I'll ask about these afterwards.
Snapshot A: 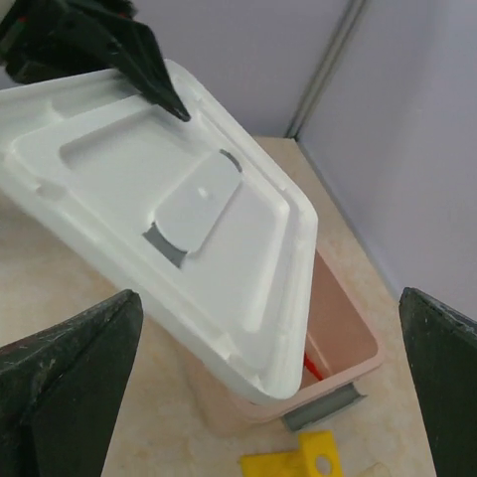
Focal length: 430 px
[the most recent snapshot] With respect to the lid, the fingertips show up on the right side of the frame.
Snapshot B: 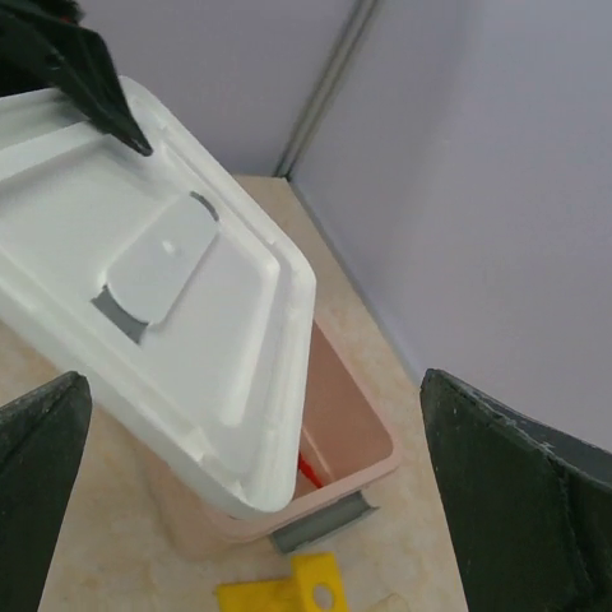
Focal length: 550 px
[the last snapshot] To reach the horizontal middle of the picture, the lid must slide right.
